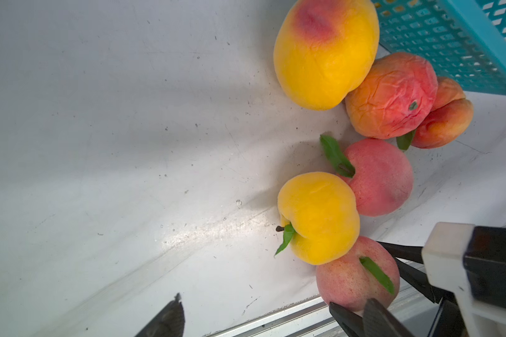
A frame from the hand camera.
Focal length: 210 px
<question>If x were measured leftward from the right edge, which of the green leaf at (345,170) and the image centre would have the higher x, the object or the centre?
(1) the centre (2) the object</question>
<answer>1</answer>
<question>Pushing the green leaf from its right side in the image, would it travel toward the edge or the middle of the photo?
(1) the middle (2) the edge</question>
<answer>1</answer>
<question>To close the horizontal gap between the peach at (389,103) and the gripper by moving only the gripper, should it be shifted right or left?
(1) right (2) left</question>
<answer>1</answer>
